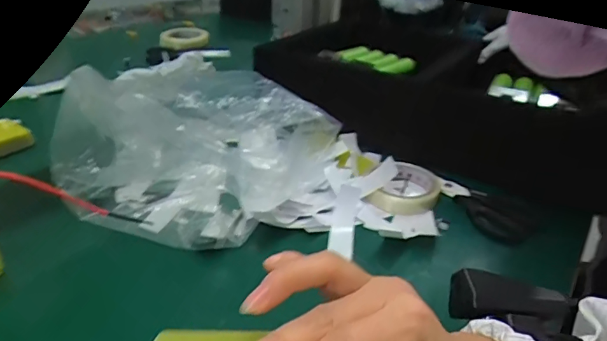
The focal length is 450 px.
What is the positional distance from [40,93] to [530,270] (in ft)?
2.626

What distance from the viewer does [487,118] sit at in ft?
2.429

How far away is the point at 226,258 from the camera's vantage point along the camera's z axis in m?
0.470

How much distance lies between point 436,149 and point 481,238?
36.9 cm

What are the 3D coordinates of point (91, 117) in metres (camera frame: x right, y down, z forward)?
(-0.230, -0.058, 0.488)

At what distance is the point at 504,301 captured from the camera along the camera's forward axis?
0.964 ft

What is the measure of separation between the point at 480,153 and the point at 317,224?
510 millimetres

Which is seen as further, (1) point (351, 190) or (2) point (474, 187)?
(2) point (474, 187)

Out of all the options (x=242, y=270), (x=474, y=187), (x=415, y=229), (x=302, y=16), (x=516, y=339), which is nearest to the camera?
(x=516, y=339)

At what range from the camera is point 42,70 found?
3.799 ft

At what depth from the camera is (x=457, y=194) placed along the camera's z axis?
599 mm

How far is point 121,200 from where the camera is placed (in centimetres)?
53.7

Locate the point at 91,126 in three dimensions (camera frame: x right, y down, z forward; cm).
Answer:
(-23.2, -4.8, 49.0)

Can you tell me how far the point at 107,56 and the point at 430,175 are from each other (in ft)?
2.890

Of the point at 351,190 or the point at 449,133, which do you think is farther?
the point at 449,133

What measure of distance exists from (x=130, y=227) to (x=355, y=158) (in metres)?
0.305

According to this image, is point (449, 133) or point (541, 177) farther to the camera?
point (541, 177)

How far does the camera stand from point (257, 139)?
598 mm

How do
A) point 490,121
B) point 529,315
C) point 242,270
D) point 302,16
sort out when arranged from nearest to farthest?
point 529,315 < point 242,270 < point 490,121 < point 302,16

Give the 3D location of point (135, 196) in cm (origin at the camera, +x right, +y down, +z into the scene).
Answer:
(-19.8, 3.1, 52.9)

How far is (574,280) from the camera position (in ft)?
1.579

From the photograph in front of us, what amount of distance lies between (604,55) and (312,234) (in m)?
0.321

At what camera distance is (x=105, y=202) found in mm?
515
